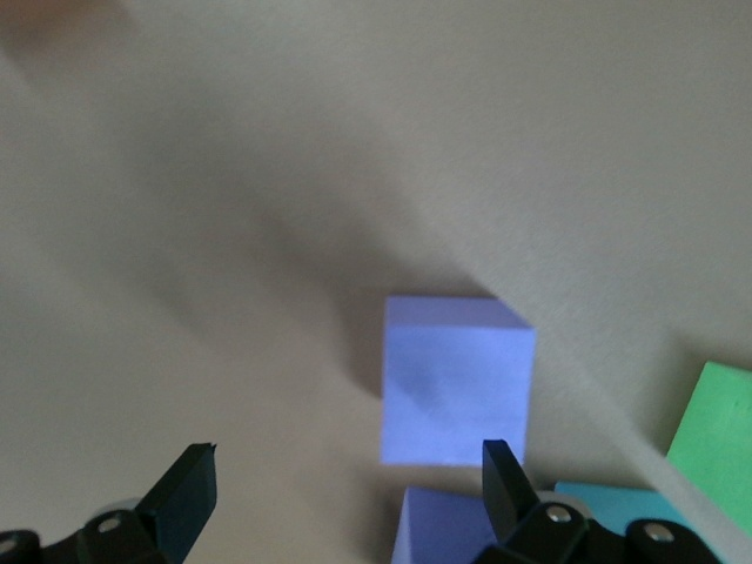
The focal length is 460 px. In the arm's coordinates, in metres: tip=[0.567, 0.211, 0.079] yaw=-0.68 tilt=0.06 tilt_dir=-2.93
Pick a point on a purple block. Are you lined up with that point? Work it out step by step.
Purple block: pixel (458, 353)
Spot straight below the gripper: (362, 372)
Gap right in the image: about 0.042 m
Gap up in the image: about 0.029 m
Image right, in the arm's axes = (cos(yaw), sin(yaw)) = (cos(-0.68), sin(-0.68)) = (0.778, -0.629)
Image up, in the arm's axes = (-sin(yaw), cos(yaw)) = (0.629, 0.778)
Move = gap right * image right + gap up * image up = 0.042 * (0.778, -0.629) + 0.029 * (0.629, 0.778) = (0.051, -0.004) m
New position = tip + move = (0.567, 0.211) + (0.051, -0.004) = (0.618, 0.207) m
Length of the move = sqrt(0.051^2 + (-0.004)^2) = 0.051 m
Lined up (within 0.02 m)? 0.051 >= 0.02, so no
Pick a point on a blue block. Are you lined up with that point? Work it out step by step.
Blue block: pixel (444, 528)
Spot straight below the gripper: (362, 372)
Gap right in the image: about 0.041 m
Gap up in the image: about -0.073 m
Image right, in the arm's axes = (cos(yaw), sin(yaw)) = (cos(-0.68), sin(-0.68)) = (0.778, -0.629)
Image up, in the arm's axes = (-sin(yaw), cos(yaw)) = (0.629, 0.778)
Move = gap right * image right + gap up * image up = 0.041 * (0.778, -0.629) + (-0.073) * (0.629, 0.778) = (-0.014, -0.083) m
New position = tip + move = (0.567, 0.211) + (-0.014, -0.083) = (0.553, 0.128) m
Length of the move = sqrt((-0.014)^2 + (-0.083)^2) = 0.084 m
Lined up (within 0.02 m)? 0.084 >= 0.02, so no
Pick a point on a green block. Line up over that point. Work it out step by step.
Green block: pixel (711, 447)
Spot straight below the gripper: (362, 372)
Gap right in the image: about 0.172 m
Gap up in the image: about -0.031 m
Image right, in the arm's axes = (cos(yaw), sin(yaw)) = (cos(-0.68), sin(-0.68)) = (0.778, -0.629)
Image up, in the arm's axes = (-sin(yaw), cos(yaw)) = (0.629, 0.778)
Move = gap right * image right + gap up * image up = 0.172 * (0.778, -0.629) + (-0.031) * (0.629, 0.778) = (0.114, -0.132) m
New position = tip + move = (0.567, 0.211) + (0.114, -0.132) = (0.681, 0.079) m
Length of the move = sqrt(0.114^2 + (-0.132)^2) = 0.174 m
Already lined up (within 0.02 m)? 0.174 >= 0.02, so no
